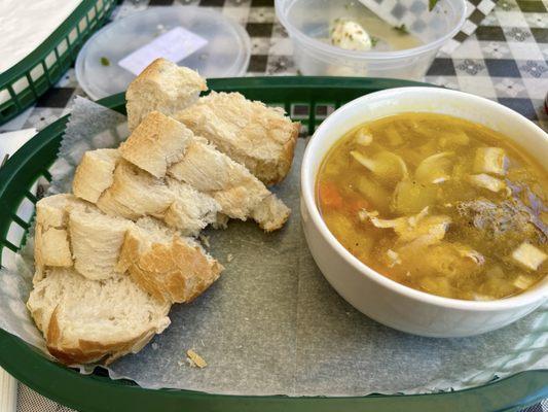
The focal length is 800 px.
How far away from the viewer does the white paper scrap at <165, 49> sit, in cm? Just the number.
53.2
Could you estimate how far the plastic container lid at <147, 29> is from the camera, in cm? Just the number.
55.0
